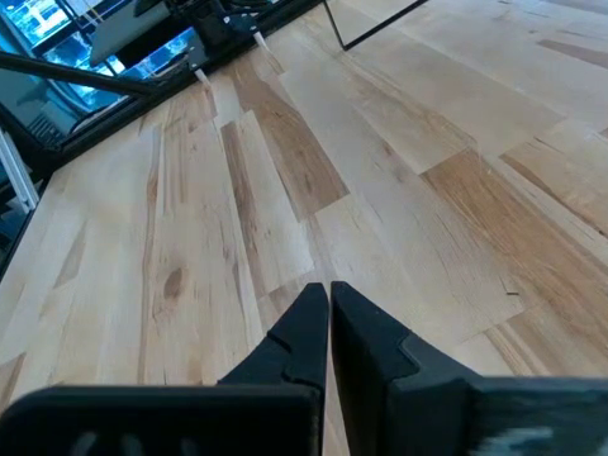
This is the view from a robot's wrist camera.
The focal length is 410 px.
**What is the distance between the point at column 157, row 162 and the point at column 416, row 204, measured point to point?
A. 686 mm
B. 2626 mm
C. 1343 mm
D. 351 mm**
D

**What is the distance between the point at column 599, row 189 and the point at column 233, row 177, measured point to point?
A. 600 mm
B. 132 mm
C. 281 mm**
C

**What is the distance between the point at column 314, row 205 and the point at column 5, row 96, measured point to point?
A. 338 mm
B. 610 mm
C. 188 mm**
B

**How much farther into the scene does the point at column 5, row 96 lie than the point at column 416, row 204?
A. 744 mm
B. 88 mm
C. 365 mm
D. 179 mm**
C

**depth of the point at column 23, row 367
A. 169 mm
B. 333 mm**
B

